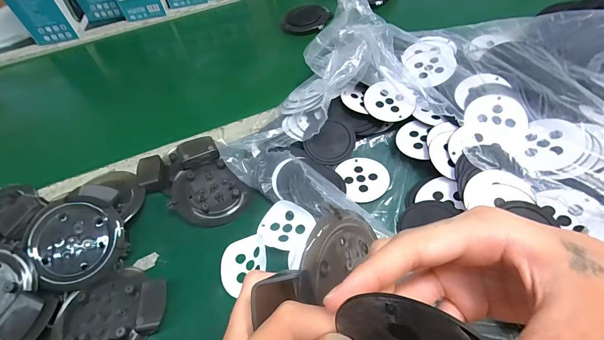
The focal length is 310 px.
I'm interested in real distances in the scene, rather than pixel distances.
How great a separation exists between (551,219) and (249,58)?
77.6 cm

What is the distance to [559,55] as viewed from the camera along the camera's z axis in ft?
1.22

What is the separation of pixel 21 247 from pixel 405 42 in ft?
1.62

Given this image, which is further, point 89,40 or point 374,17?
point 89,40

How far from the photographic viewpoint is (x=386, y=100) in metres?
0.39

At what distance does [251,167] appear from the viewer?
1.174 ft

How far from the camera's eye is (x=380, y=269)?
0.13m

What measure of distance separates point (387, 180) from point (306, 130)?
0.375 ft

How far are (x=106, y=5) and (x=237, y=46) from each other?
0.29 m

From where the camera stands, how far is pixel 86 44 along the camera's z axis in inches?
26.06

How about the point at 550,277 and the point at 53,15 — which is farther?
the point at 53,15

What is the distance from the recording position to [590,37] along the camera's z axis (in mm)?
361

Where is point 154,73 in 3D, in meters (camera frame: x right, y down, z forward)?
(-0.375, -0.246, 0.795)

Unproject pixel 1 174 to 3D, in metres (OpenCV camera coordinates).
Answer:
(-0.859, 0.014, 0.891)

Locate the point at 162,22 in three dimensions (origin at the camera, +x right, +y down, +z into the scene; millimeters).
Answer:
(-308, -327, 690)

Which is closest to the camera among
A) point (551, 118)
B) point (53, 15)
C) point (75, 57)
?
point (551, 118)

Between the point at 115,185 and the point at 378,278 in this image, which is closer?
the point at 378,278

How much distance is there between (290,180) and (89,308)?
22.2cm

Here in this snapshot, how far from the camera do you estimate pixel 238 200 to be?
351 mm

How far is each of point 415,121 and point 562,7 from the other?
13.22 inches

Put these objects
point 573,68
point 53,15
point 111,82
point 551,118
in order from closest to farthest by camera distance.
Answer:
point 551,118
point 573,68
point 53,15
point 111,82

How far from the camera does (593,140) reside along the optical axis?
28.9 cm

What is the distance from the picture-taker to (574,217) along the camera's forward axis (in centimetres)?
27.4
